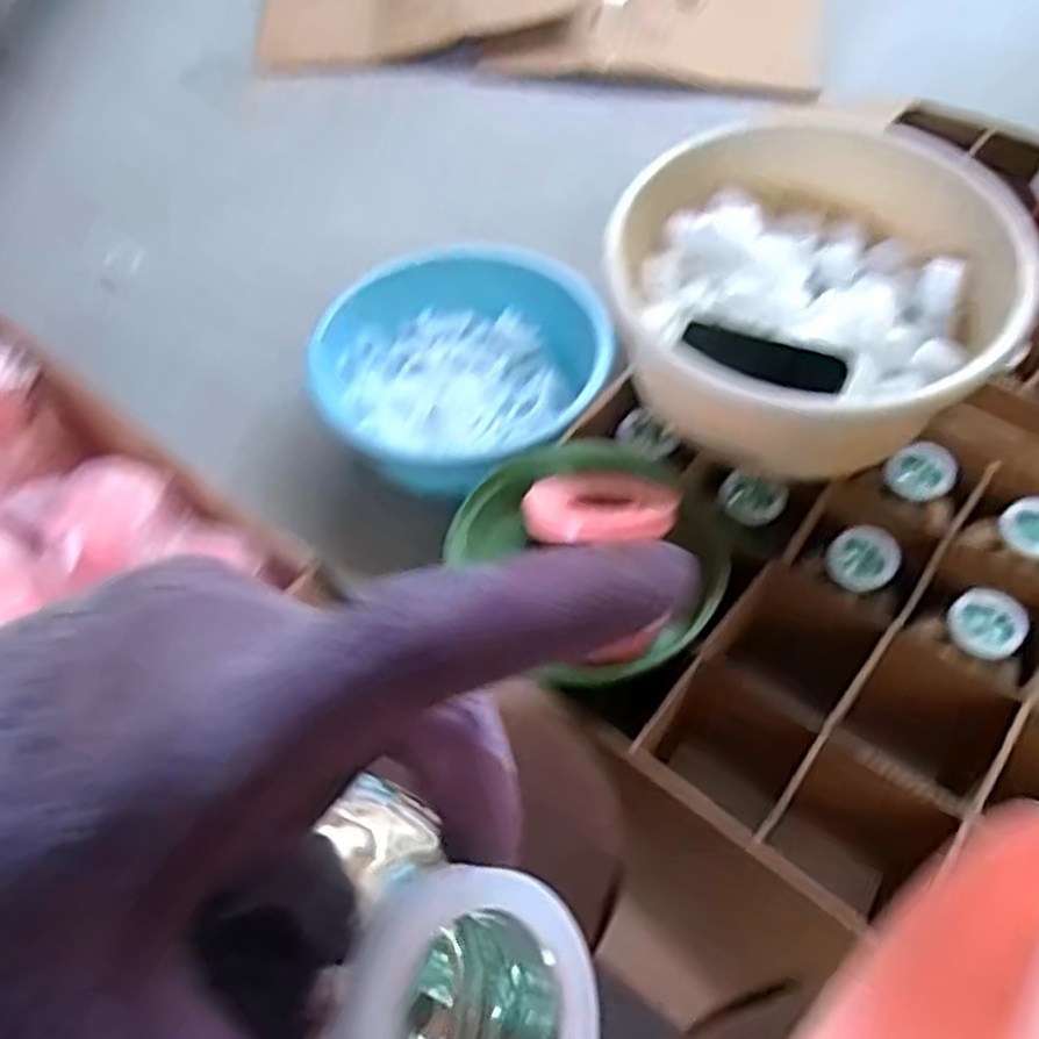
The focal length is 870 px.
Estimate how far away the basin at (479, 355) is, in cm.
112.3
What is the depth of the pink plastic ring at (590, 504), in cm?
76.3
